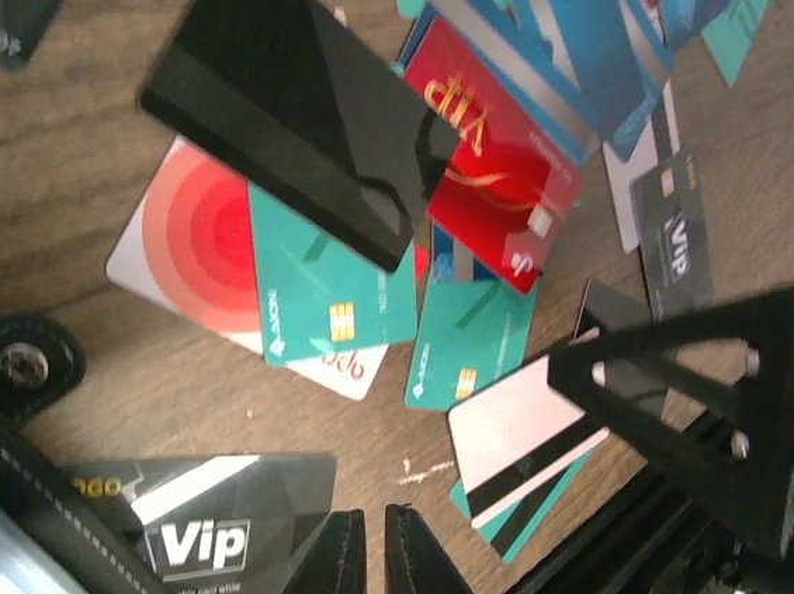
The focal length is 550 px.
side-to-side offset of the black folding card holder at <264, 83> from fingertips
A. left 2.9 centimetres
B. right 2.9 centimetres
A

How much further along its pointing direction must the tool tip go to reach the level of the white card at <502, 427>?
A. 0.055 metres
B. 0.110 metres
B

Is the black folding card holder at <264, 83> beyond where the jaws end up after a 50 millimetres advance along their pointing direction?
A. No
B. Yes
B

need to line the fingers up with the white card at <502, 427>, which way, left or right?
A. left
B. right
B

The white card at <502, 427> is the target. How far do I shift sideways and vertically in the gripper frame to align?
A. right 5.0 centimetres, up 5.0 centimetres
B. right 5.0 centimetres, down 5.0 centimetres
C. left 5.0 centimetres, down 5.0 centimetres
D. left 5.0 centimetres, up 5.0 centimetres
B

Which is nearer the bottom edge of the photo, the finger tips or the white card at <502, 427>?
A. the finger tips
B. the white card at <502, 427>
A

